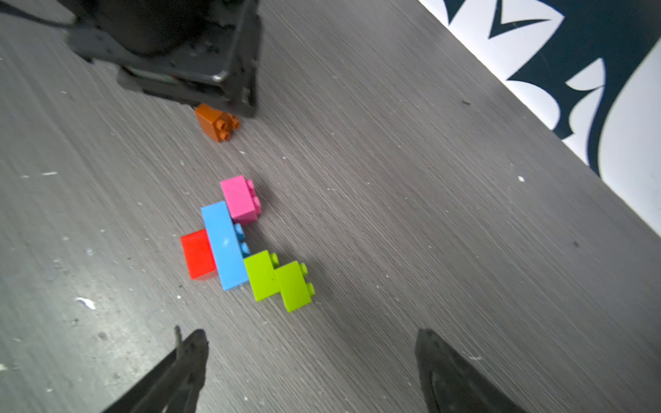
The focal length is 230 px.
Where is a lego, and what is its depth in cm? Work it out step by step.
Pixel: (226, 235)
Opposite edges: (216, 203), (240, 284)
Apparent size = √((240 - 216)² + (284 - 203)²) = 84 px
Actual size ≈ 6.2 cm
Depth = focal length · actual size / apparent size = 230 · 6.2 / 84 = 17.0 cm
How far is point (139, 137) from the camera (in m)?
0.23
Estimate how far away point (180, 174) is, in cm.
22.2
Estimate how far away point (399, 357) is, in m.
0.20
